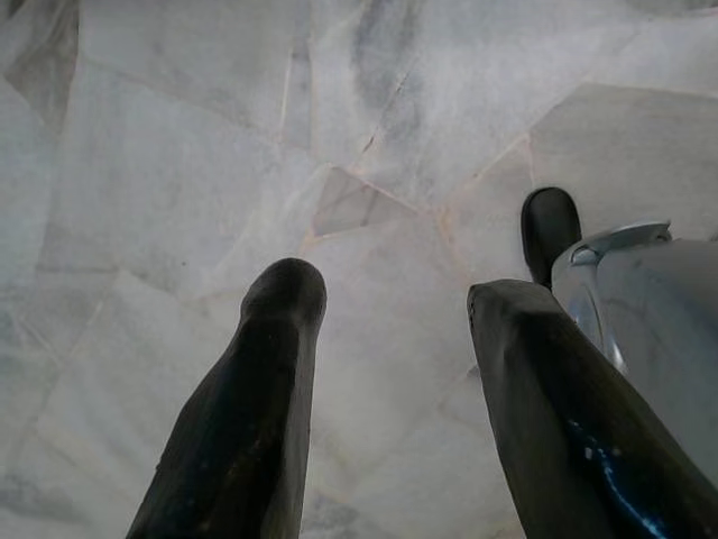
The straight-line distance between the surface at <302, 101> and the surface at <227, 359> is 587 millimeters.
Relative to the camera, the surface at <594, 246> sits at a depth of 271 millimeters.
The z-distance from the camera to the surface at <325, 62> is 588 millimeters.
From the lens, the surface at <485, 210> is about 587 millimeters away.
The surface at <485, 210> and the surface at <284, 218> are 272 millimeters apart.
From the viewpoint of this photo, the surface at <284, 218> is 635 millimeters away.
